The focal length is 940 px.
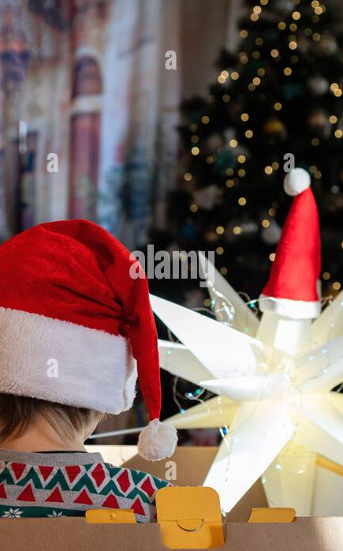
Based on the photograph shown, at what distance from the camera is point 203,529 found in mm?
599

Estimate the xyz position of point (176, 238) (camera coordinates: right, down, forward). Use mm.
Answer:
(23, -177, 4523)

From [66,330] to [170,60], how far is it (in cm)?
428

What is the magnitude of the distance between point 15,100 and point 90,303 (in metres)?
4.43

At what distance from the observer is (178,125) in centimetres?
452

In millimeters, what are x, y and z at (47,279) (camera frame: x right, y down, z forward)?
(-116, 4, 873)

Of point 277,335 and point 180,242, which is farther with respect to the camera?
point 180,242

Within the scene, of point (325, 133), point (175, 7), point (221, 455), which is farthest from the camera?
point (175, 7)

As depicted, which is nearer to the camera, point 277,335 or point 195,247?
point 277,335

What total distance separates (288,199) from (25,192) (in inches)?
73.9

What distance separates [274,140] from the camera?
12.6ft

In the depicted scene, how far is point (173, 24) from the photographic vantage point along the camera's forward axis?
5.02m

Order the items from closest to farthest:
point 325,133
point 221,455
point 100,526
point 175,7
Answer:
point 100,526 < point 221,455 < point 325,133 < point 175,7

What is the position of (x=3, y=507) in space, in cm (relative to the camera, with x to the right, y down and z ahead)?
(-15, 21, 83)

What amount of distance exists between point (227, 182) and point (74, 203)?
4.46ft

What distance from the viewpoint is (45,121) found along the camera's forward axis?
16.8 ft

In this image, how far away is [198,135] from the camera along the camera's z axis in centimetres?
418

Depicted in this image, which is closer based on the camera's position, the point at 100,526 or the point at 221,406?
the point at 100,526

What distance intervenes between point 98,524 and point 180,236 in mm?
3750

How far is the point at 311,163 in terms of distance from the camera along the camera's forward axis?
3.82 metres

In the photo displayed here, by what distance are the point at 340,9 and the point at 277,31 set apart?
90cm

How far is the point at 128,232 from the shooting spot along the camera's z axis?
4.95 metres

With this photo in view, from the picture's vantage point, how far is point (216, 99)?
4.08 metres
